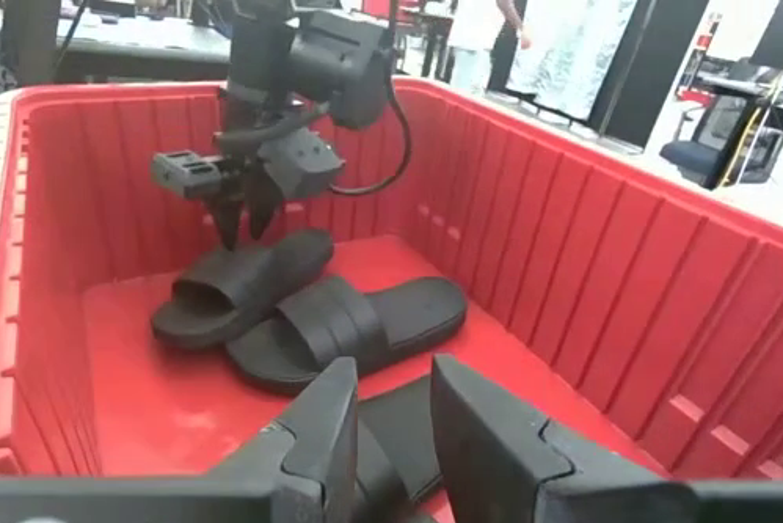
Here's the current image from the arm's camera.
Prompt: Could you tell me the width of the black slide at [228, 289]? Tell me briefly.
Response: Something like 3.2in.

